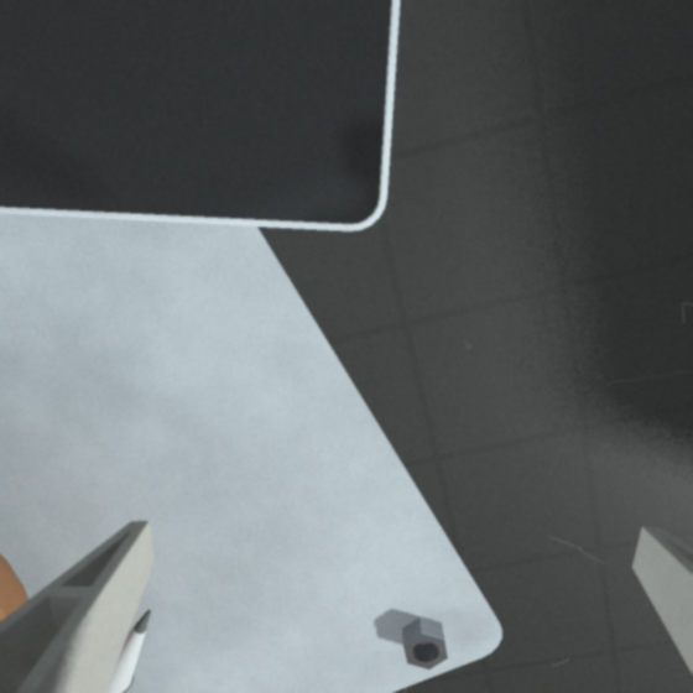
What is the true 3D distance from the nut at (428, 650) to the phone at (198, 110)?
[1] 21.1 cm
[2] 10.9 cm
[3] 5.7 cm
[1] 21.1 cm
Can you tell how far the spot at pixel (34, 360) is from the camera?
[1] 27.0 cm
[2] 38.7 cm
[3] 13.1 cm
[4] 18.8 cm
[4] 18.8 cm
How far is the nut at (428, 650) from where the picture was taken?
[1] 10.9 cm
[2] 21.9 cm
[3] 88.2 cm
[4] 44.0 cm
[2] 21.9 cm
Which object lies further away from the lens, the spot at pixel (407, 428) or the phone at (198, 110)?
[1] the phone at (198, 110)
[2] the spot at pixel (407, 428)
[2] the spot at pixel (407, 428)
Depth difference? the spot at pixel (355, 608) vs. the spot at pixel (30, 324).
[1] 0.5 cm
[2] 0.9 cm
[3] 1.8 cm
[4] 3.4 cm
[4] 3.4 cm
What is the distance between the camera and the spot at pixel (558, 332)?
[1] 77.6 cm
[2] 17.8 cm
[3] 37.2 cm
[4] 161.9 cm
[2] 17.8 cm
